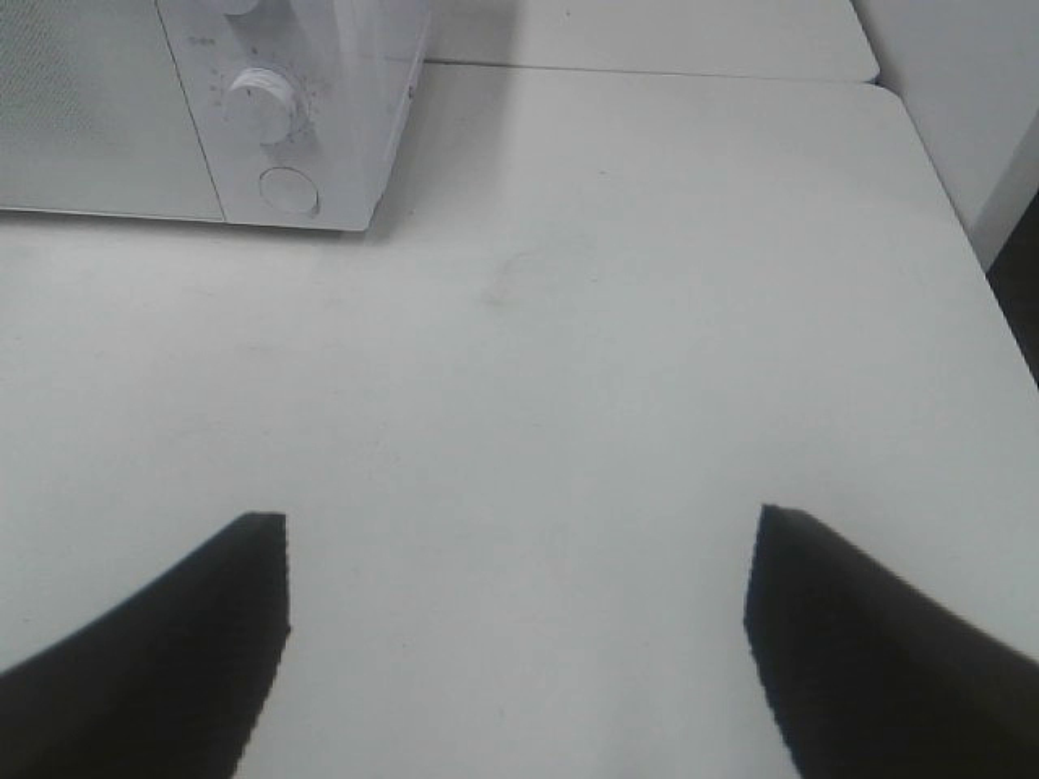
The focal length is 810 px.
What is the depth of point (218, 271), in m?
0.518
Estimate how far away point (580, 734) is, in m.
0.332
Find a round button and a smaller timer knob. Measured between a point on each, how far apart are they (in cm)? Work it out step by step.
Round button: at (286, 187), depth ≈ 49.8 cm
Smaller timer knob: at (265, 109), depth ≈ 44.0 cm
Offset in the image plane ≈ 3.0 cm
Depth offset = 49.8 − 44.0 = 5.8 cm
Straight-line distance = √(offset in the image plane² + depth offset²) = √(3.0² + 5.8²) = 6.5 cm
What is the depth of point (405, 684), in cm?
34.6
